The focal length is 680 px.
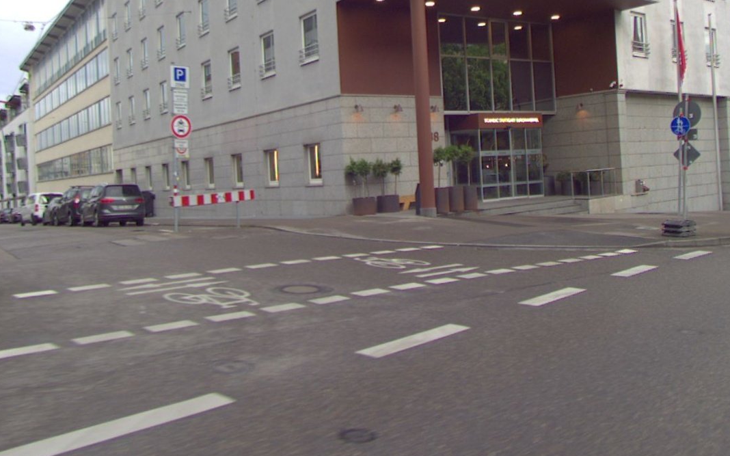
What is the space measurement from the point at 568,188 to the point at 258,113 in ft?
39.1

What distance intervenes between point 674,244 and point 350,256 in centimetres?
691

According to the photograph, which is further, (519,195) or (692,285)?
(519,195)

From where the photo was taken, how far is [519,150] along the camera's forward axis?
2493cm

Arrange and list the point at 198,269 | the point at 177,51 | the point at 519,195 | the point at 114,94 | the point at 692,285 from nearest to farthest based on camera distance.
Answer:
1. the point at 692,285
2. the point at 198,269
3. the point at 519,195
4. the point at 177,51
5. the point at 114,94

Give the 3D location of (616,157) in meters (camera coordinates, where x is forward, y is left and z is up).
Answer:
(24.96, -8.96, 2.47)

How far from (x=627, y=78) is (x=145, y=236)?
17.8m

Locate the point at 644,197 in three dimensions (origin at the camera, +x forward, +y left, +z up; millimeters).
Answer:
(25708, -10190, 1116)

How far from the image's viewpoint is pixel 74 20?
173 ft

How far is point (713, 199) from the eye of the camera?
101 feet

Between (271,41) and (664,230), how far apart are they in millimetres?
15586

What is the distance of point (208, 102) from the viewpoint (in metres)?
29.7

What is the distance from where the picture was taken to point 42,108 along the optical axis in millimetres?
66823

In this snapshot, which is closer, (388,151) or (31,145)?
(388,151)

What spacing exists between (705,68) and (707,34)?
143 cm

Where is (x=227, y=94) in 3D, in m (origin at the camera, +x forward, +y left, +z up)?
(28.03, 5.85, 5.45)

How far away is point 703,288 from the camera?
9115 mm

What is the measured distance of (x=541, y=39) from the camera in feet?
88.2

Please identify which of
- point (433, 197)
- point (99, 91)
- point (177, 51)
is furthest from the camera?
point (99, 91)

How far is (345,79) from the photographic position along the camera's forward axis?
20.9 m

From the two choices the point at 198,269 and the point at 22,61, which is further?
the point at 22,61

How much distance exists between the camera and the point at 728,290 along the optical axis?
8.92 m

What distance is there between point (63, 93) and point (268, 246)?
170 feet
